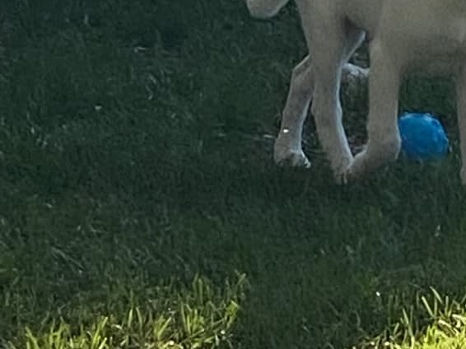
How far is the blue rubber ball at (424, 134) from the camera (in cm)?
541.4
